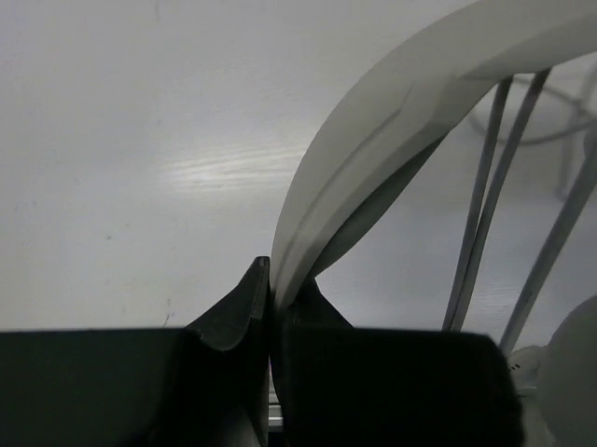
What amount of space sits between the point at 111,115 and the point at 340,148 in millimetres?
338

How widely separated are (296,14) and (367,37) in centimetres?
6.7

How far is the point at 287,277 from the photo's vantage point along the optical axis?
0.096 m

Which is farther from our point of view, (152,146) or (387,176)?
(152,146)

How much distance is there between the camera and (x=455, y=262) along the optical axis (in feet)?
1.114

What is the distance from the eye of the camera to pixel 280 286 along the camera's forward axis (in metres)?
0.100

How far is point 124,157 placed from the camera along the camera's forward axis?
36.2 centimetres

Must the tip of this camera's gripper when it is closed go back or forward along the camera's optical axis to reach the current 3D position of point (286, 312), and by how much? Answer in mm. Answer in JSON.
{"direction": "back", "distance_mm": 56}

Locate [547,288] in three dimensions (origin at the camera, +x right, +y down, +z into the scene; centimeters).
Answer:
(22.8, 5.6, 33.3)

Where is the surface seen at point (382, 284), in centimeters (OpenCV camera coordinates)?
(8.1, 5.5, 35.2)

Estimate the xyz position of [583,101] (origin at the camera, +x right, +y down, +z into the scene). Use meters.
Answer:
(0.240, -0.105, 0.305)

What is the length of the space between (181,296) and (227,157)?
151 mm

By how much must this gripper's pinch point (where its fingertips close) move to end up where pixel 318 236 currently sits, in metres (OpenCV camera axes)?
(0.011, -0.014, -0.061)

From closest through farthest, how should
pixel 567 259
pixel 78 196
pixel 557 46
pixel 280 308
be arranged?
1. pixel 557 46
2. pixel 280 308
3. pixel 567 259
4. pixel 78 196

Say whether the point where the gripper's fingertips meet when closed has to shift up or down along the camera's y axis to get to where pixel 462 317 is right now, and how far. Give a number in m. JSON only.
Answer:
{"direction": "down", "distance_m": 0.069}

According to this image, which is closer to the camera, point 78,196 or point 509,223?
point 509,223

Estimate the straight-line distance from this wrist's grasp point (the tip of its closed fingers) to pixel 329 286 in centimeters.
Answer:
21.6

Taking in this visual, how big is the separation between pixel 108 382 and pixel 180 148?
1.140ft

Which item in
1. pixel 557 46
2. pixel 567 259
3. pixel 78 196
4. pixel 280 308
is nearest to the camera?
pixel 557 46

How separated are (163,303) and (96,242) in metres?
0.095

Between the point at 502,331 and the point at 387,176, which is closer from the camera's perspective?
the point at 387,176

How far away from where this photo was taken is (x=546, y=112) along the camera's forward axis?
0.309 meters

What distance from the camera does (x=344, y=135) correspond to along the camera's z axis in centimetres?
9.7

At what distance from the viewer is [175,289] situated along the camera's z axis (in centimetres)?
37.9

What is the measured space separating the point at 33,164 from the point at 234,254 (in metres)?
0.230

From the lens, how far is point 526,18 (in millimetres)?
78

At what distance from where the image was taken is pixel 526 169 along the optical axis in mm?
319
